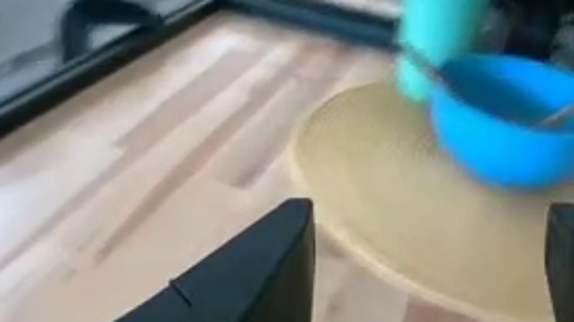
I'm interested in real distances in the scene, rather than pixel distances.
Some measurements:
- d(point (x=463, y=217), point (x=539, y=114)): 16.4cm
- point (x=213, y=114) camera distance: 65.5cm
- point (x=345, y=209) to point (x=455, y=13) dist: 24.0cm
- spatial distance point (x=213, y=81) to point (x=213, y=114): 7.7cm
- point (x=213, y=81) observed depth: 72.0cm
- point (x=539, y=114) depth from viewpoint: 63.0cm
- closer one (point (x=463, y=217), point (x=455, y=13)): point (x=463, y=217)
